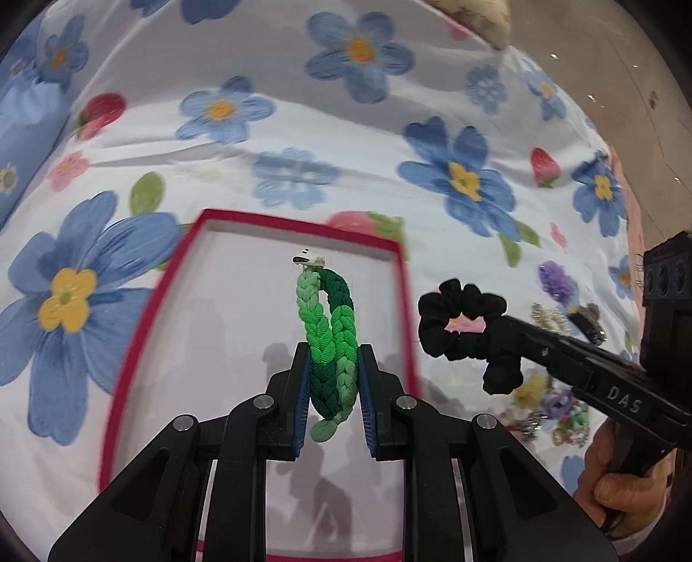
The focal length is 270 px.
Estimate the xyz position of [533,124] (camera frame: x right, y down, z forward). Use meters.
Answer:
(0.458, -0.368, 0.399)

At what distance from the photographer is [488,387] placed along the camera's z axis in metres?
0.137

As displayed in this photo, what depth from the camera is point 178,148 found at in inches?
11.26

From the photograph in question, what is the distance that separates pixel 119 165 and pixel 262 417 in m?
0.394

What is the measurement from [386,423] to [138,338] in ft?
0.612

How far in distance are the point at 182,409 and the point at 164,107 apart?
0.420 metres

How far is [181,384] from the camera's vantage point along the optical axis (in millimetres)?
169

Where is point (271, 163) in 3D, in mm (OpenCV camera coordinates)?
(-82, -160, 320)

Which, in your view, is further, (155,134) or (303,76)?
(303,76)

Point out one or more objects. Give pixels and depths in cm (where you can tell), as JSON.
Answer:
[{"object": "flowered bedspread", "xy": [281, 108], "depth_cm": 33.6}, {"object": "small white charm", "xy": [308, 260], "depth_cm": 14.4}, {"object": "braided green band", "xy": [331, 342]}, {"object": "shallow red-rimmed tray", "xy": [223, 346], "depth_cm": 19.7}]

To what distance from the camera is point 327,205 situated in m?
0.320

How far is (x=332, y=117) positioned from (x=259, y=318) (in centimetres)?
33.4

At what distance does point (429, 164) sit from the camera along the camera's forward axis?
0.412 meters

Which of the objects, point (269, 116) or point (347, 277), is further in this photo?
point (269, 116)

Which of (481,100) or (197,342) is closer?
(197,342)

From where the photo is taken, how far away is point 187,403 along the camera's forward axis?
162 millimetres

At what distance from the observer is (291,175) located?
32.7cm

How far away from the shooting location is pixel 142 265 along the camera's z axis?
211 mm
